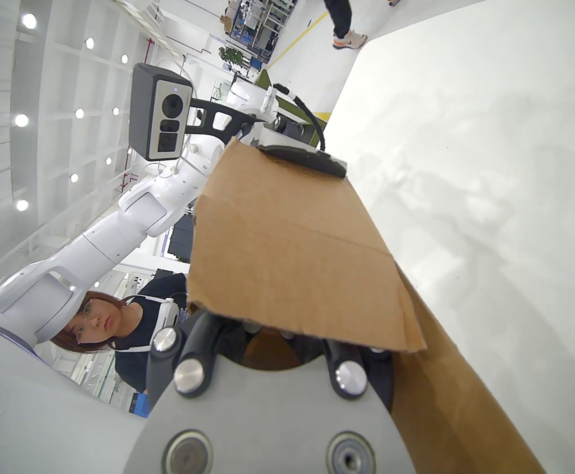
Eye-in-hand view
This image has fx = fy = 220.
I want to know how far the point at (69, 422) is from the camera. (in centimetres)
Close to 21.9 cm.
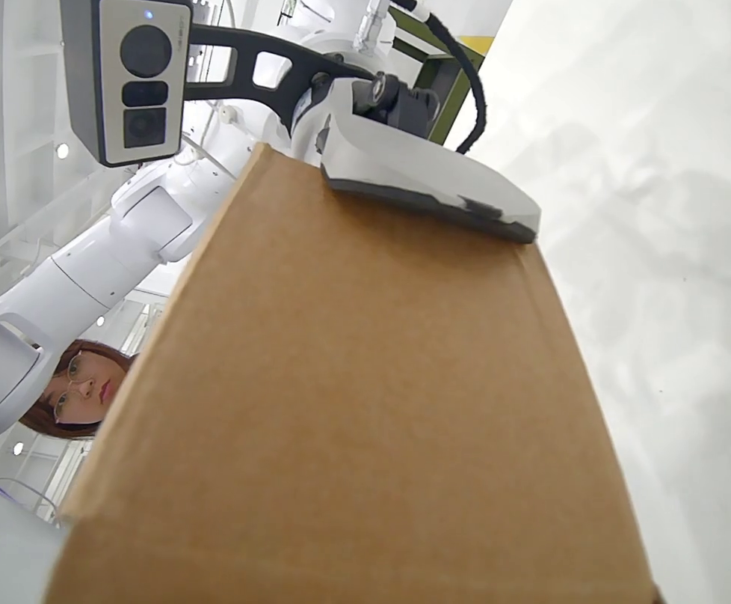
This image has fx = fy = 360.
I want to know how far the point at (335, 269) is from the camera. (in centimetres)
Close to 7.0 cm.
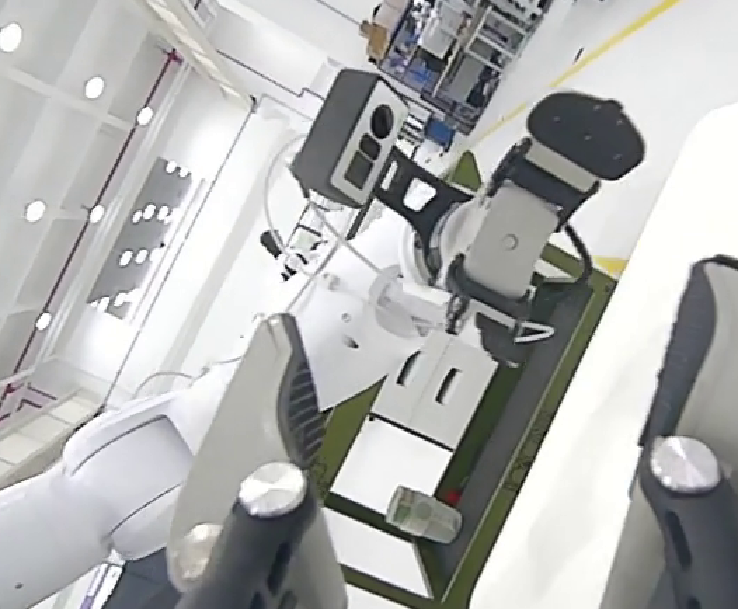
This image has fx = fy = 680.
I want to know how far the point at (89, 27) is from the camera. (in centimetres)
Close to 564.1 cm.
